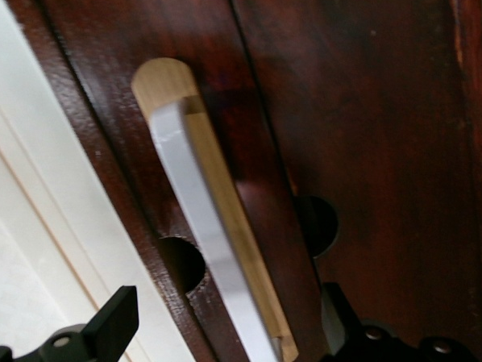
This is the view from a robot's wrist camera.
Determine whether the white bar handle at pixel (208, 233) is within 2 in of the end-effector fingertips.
Yes.

